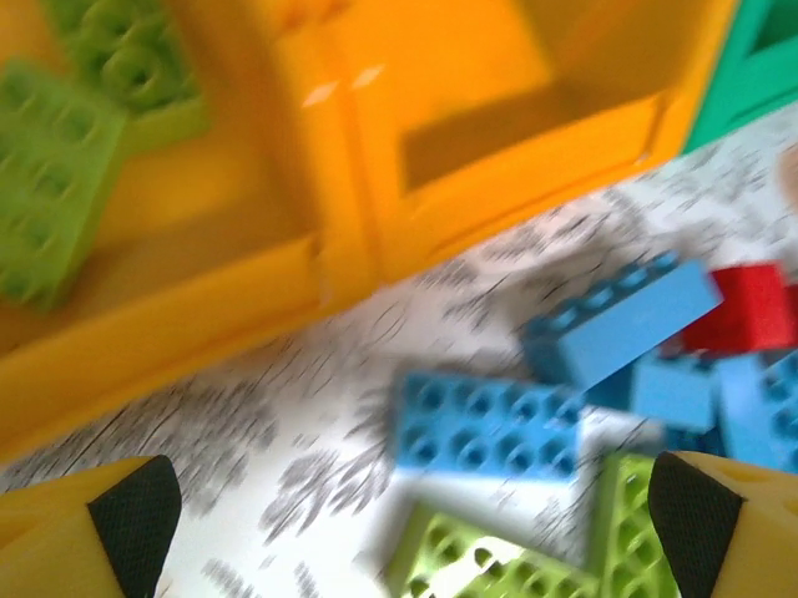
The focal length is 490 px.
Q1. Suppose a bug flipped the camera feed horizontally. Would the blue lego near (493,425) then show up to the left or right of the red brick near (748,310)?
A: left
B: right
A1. B

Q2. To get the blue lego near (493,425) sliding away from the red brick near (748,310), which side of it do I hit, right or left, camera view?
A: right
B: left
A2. A

